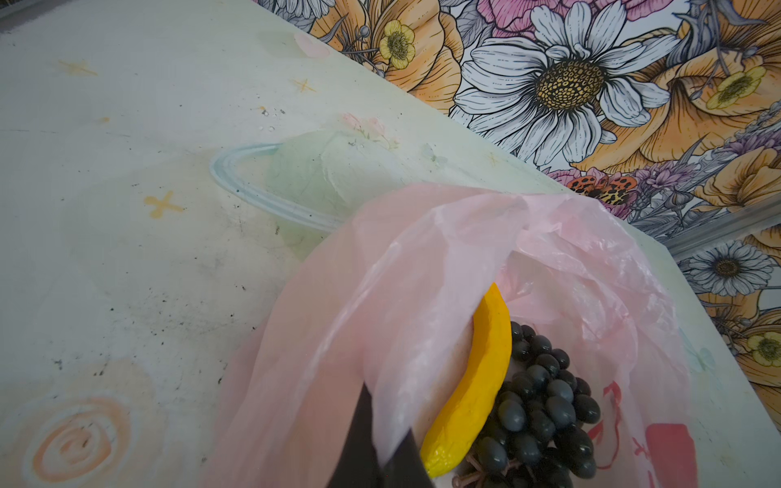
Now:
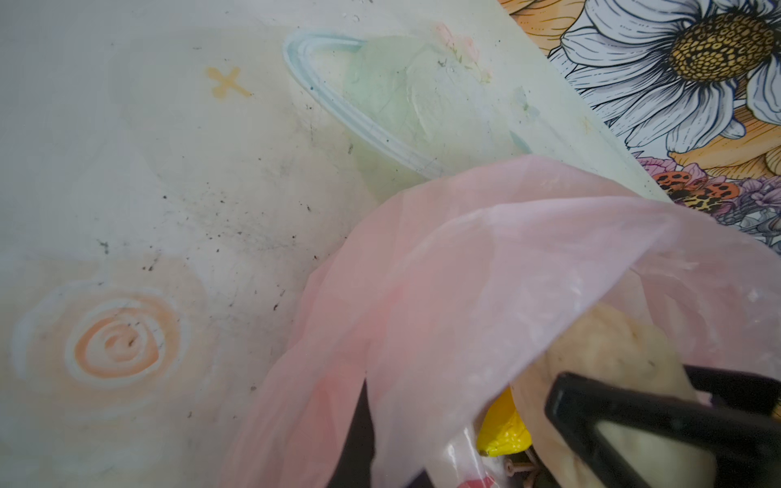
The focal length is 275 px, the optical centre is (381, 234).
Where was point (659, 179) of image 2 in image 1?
[573, 186]
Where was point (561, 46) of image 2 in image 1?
[456, 105]
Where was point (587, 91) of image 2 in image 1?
[489, 132]
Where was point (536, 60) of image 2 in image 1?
[437, 120]
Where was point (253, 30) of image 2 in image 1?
[183, 159]
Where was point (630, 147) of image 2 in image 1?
[539, 166]
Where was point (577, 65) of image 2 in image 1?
[473, 115]
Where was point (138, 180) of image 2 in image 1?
[88, 301]
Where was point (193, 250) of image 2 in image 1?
[140, 348]
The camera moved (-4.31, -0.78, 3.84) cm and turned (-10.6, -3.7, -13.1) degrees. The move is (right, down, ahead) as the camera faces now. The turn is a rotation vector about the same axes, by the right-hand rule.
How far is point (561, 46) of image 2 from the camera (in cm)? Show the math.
Same point in image 1: (456, 105)
Lens distortion: small, but non-square pixels can throw off triangulation
Depth ~ 40.4 cm
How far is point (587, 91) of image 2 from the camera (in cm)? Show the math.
Same point in image 1: (489, 132)
Lens distortion: small, but non-square pixels can throw off triangulation
Depth ~ 44.1 cm
